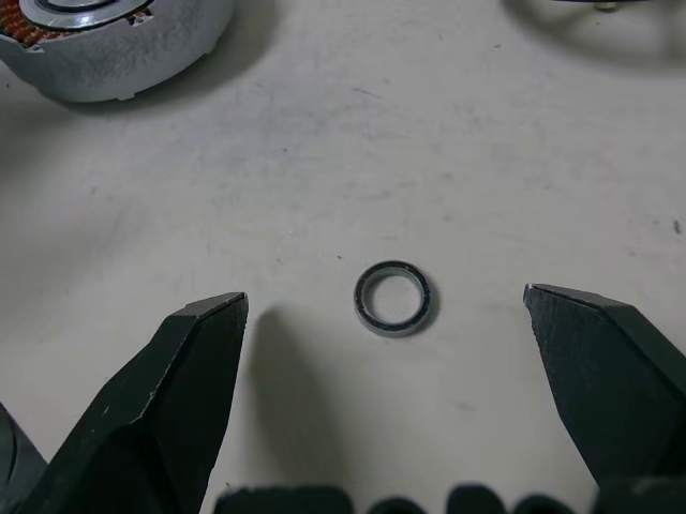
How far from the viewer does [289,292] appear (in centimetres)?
11.3

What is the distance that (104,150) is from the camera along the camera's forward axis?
14.4 cm

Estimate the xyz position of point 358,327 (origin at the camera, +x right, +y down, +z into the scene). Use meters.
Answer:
(0.005, 0.018, 0.107)

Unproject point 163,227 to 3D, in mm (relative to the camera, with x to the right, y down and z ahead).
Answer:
(-53, -9, 127)

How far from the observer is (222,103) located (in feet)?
0.487

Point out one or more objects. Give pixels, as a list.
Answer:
- tiny thin metal ring (393, 297)

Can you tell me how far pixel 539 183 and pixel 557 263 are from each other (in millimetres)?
26

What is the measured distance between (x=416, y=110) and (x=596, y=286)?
0.248ft

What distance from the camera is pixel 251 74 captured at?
0.153 metres

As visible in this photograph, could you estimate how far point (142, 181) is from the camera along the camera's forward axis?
0.136m

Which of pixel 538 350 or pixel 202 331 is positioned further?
pixel 538 350

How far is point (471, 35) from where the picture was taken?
15.1 cm

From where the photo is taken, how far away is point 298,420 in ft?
0.322

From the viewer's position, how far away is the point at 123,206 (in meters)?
0.132

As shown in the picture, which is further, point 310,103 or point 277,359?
point 310,103

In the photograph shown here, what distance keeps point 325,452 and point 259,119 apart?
10.6 cm

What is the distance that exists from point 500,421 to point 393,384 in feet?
0.081

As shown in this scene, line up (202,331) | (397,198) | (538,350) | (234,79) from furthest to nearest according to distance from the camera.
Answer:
(234,79), (397,198), (538,350), (202,331)
